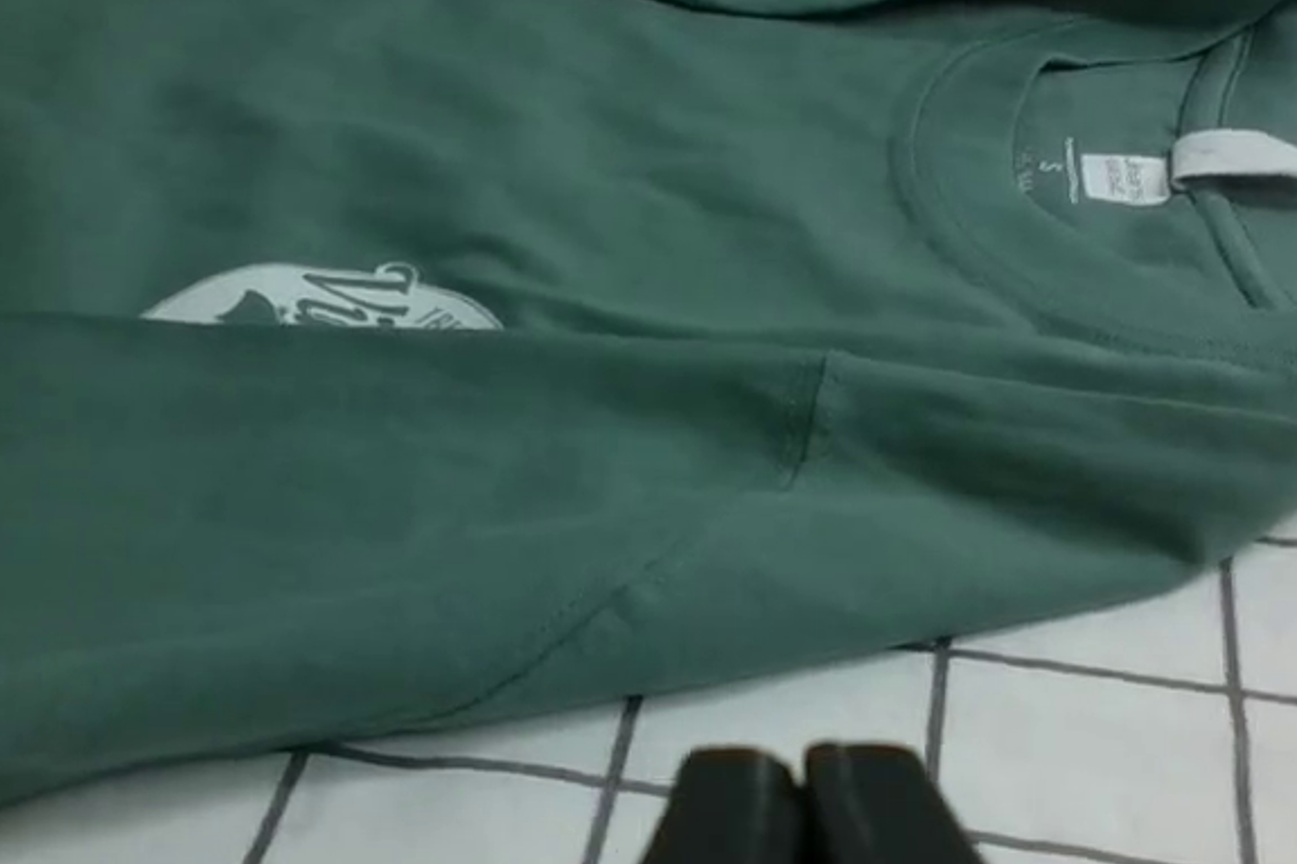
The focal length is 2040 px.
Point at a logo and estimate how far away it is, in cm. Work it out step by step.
Position in the image: (343, 298)
Edge pixels: (174, 295), (461, 295)
Size in the image = 461 - 174 = 287 px
Actual size ~ 5.8 cm
Distance from the camera = focal length * actual size / size in the image = 2040 * 5.8 / 287 = 41.2 cm
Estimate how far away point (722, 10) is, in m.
0.547
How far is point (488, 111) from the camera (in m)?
0.491
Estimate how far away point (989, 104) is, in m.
0.507
